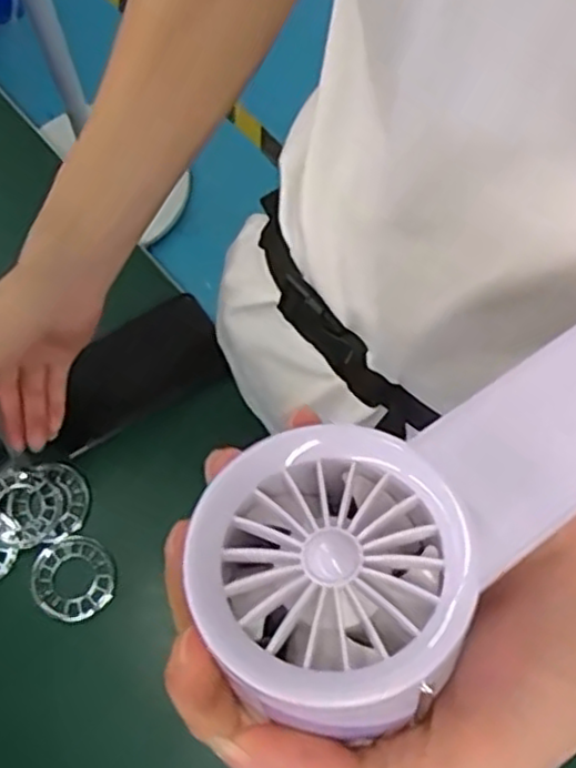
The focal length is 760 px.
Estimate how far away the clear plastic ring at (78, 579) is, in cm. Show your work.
Opposite edges: (73, 535), (73, 623)
Actual size ≈ 6.5 cm
Size in pixels = 623 - 535 = 88 px
Distance = focal length · actual size / size in pixels = 760 · 6.5 / 88 = 56.1 cm
